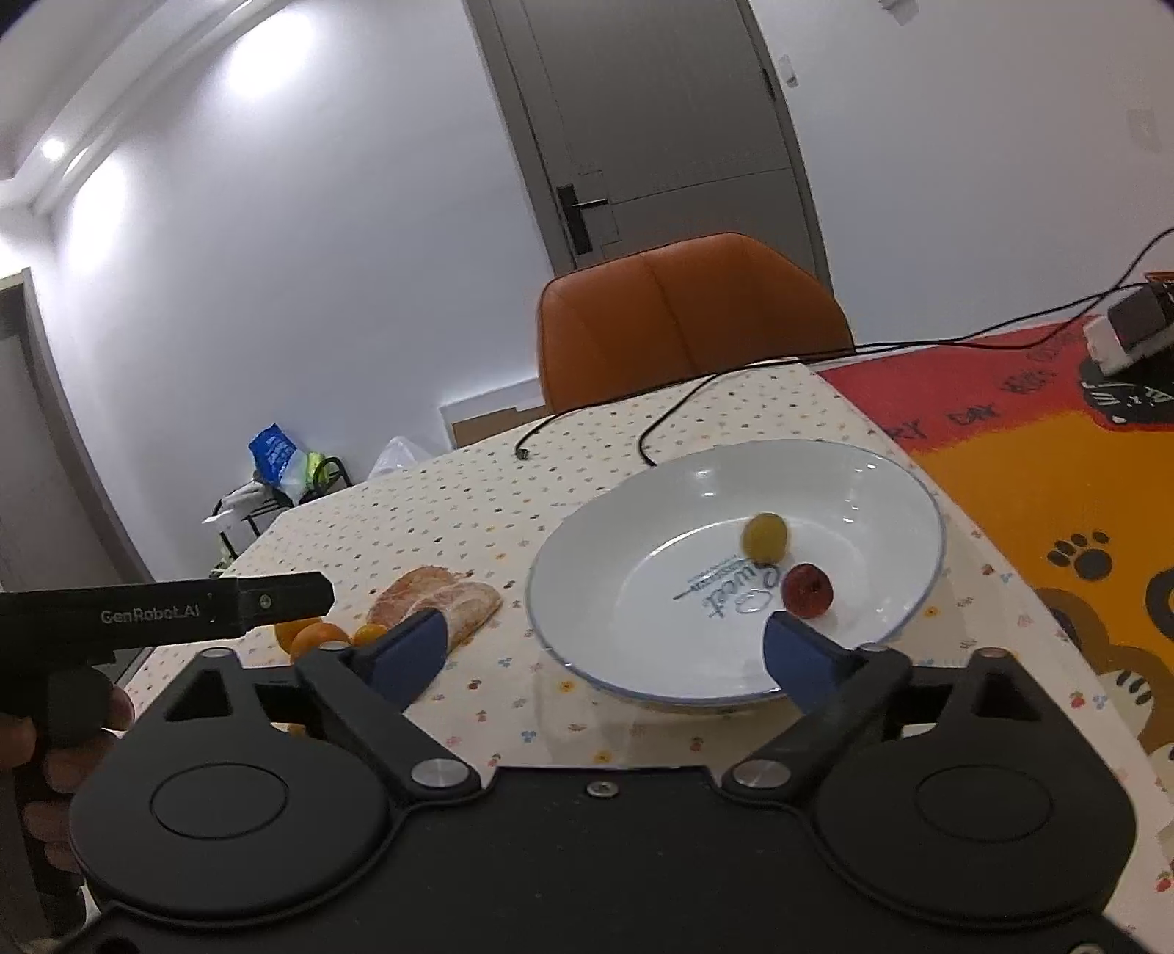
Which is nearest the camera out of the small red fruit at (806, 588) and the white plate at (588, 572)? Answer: the small red fruit
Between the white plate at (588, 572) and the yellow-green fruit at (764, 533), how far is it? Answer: 9.9 cm
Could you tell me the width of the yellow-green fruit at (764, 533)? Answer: 2.5 cm
